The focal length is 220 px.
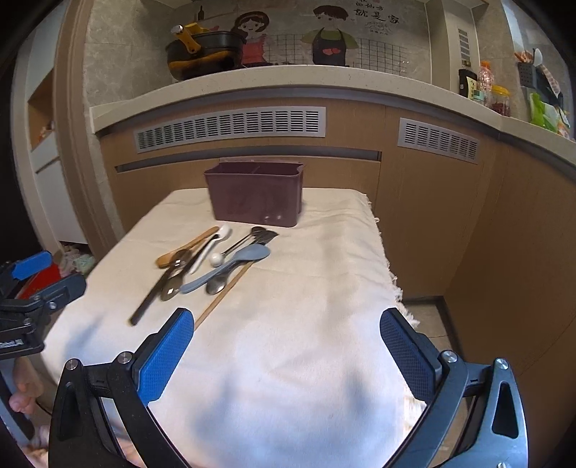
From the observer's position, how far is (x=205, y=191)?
1.914 feet

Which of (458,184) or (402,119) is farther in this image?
(458,184)

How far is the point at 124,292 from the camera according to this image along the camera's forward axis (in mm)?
272

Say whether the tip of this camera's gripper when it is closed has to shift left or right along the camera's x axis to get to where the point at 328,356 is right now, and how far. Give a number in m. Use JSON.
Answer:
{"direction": "right", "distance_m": 0.042}

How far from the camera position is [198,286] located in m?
0.291

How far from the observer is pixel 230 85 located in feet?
1.380

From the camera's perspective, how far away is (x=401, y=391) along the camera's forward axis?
16.0 centimetres

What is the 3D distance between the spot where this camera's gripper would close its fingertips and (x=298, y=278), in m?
0.175

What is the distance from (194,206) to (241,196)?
18.2cm

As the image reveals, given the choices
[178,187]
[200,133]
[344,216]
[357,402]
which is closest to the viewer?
[357,402]

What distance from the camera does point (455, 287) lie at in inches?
26.55

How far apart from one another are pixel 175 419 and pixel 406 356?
20.6 cm

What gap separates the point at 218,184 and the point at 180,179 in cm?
30.4

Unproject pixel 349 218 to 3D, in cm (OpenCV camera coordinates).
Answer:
(12.0, -4.9, 41.3)

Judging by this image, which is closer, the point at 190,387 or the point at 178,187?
the point at 190,387

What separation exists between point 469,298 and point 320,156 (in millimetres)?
710

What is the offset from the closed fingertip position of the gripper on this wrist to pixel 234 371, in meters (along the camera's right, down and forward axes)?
(-0.054, 0.092, 0.064)

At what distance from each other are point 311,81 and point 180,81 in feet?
1.880

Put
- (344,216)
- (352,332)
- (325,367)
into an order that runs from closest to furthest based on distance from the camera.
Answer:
(325,367) → (352,332) → (344,216)

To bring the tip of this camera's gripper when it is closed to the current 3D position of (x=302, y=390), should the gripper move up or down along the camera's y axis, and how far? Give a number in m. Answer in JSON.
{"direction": "down", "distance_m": 0.101}

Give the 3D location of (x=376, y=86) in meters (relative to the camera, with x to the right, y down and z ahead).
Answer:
(0.206, -0.363, 0.384)

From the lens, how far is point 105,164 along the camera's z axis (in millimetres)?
582

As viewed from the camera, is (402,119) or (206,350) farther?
(402,119)

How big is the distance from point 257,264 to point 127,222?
72.7cm

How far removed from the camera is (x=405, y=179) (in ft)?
1.728

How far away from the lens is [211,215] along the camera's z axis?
462 millimetres

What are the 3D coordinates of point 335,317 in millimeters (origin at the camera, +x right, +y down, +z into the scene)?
(57, 85, 245)
